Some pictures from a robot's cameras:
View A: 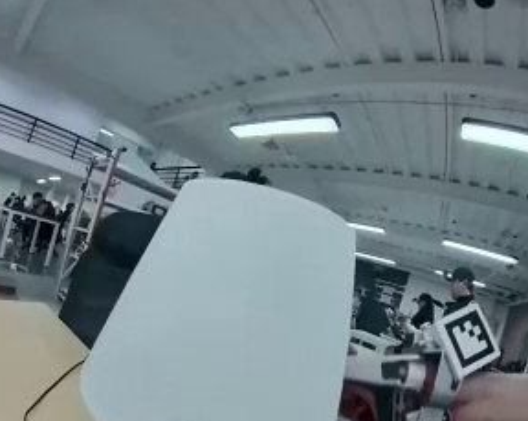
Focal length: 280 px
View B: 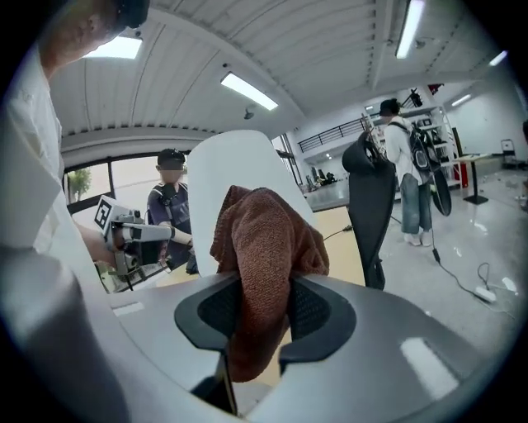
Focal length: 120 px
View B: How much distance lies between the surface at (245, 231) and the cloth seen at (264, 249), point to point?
0.02 meters
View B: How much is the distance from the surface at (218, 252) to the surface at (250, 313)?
0.06 meters
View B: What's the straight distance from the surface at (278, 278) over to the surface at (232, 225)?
0.06 meters
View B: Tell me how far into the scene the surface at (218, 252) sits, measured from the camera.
0.11 meters
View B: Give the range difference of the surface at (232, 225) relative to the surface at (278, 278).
0.02 meters
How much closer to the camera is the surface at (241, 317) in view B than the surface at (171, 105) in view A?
3.45 meters
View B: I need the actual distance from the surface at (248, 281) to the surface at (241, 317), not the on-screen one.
0.03 meters
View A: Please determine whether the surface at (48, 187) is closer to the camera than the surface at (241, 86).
no
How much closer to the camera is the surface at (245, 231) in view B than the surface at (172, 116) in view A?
3.41 meters
